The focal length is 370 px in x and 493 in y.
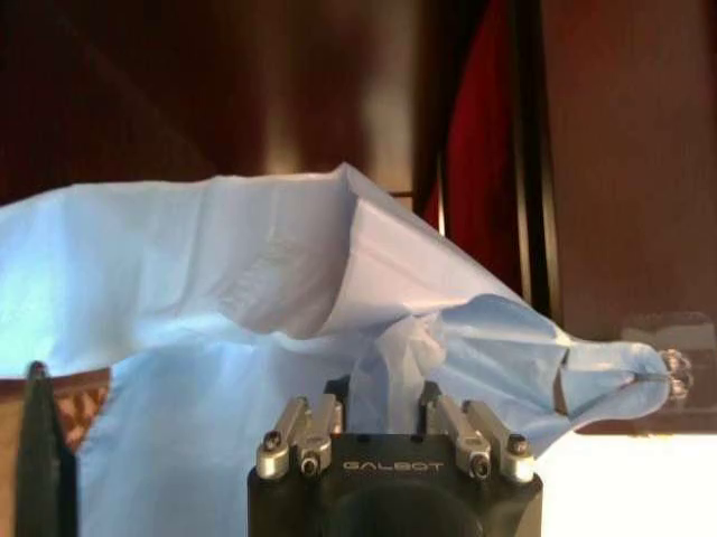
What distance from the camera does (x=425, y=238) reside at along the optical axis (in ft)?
0.66

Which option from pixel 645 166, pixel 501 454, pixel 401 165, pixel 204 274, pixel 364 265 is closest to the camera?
pixel 501 454

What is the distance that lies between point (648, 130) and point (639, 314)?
101 millimetres

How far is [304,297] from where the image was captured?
0.22 meters

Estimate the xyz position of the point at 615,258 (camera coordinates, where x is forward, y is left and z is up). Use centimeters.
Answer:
(24.5, -17.0, 0.6)

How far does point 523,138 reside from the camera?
29.1 cm

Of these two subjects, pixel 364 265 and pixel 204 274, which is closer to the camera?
pixel 364 265

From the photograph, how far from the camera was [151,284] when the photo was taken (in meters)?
0.23

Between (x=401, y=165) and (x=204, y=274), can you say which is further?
(x=401, y=165)

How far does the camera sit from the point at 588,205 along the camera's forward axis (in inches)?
9.89

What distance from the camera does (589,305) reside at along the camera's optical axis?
24.1 cm

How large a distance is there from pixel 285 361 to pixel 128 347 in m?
0.10

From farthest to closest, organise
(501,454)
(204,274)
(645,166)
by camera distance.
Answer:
(645,166) > (204,274) > (501,454)

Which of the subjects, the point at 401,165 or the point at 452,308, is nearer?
the point at 452,308

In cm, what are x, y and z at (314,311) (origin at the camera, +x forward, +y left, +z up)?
(21.9, 3.0, -1.8)

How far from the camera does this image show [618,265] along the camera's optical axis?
0.24 metres

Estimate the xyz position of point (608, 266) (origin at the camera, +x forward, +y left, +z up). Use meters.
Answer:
(0.244, -0.165, 0.002)

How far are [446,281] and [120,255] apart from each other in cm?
20.3

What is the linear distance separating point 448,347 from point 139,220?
8.04 inches

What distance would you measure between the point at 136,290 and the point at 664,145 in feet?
1.20

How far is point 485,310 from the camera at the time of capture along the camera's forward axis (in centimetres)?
21.0

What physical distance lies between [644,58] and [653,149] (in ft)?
0.17

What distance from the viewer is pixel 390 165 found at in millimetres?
943
